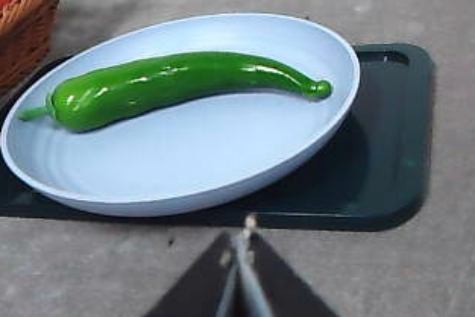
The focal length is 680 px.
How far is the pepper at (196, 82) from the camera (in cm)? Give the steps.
Actual size ≈ 14.6 cm
Opposite edges: (44, 104), (297, 69)
Size in the image = √((297 - 44)² + (104 - 69)²) = 255 px
Distance from the camera = focal length · actual size / size in the image = 680 · 14.6 / 255 = 38.9 cm
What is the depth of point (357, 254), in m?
0.29
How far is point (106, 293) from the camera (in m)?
0.30
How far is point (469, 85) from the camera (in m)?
0.39
